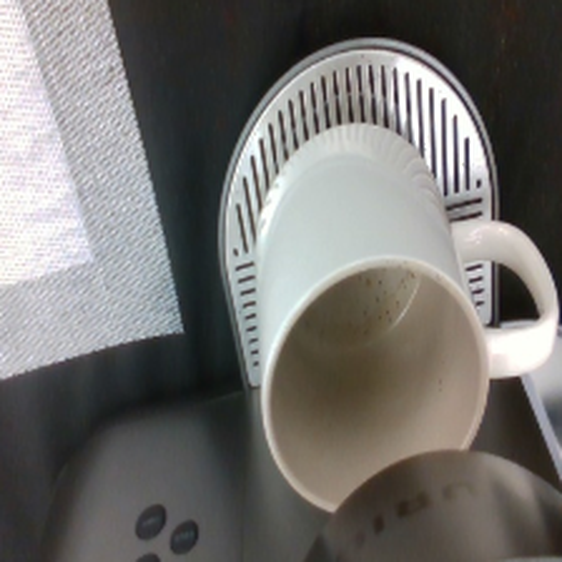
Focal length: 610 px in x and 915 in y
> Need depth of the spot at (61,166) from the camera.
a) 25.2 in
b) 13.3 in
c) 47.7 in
b) 13.3 in
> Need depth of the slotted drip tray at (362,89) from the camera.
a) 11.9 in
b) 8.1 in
a) 11.9 in
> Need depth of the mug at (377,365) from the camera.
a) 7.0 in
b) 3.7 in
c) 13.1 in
c) 13.1 in
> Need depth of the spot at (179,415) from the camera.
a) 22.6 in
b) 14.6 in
b) 14.6 in
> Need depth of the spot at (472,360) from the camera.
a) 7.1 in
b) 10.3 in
b) 10.3 in
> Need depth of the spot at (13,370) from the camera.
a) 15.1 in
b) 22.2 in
a) 15.1 in
